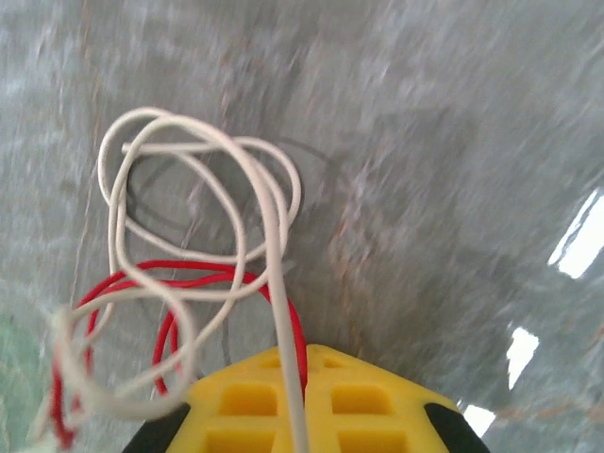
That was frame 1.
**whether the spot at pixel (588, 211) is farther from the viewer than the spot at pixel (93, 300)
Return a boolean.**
false

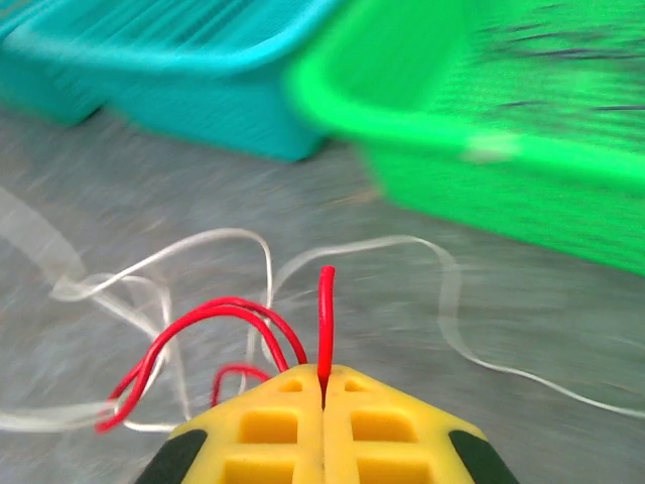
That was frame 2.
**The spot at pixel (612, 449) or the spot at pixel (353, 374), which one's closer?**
the spot at pixel (353, 374)

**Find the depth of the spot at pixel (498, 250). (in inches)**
about 8.8 inches

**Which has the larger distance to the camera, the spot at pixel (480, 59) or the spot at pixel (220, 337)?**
the spot at pixel (480, 59)

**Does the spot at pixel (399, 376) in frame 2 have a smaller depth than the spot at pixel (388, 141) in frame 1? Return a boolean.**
false

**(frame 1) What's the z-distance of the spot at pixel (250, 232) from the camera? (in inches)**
about 3.6 inches

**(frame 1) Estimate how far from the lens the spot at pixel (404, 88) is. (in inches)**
about 3.1 inches

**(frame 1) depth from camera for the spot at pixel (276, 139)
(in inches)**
about 3.4 inches

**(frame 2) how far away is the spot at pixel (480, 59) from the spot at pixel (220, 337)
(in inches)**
about 11.5 inches

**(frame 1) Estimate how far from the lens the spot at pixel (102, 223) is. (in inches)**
about 4.0 inches

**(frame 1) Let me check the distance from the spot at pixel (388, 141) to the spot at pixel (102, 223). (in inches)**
about 3.1 inches

